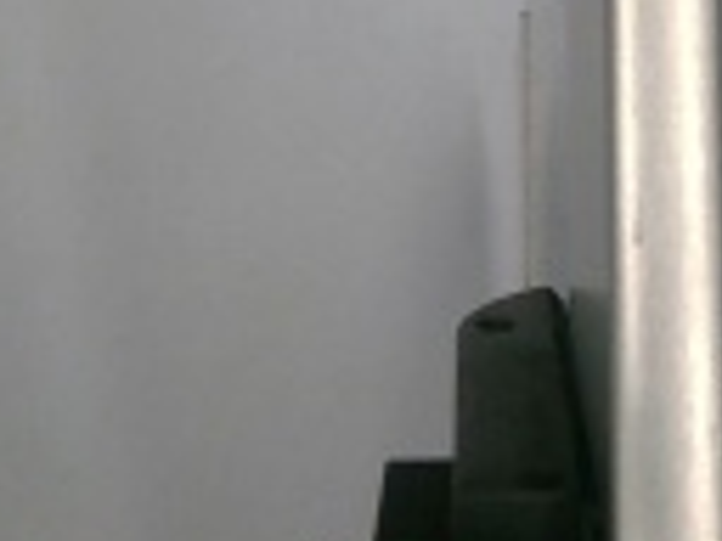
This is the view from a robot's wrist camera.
The point at column 363, row 538 lies at roughly 24.3 cm from the camera.
Measured from the camera, the point at column 59, row 431 is 25.4 cm away.
distance from the point at column 640, row 171 to the point at column 363, row 538 is roughly 18.3 cm
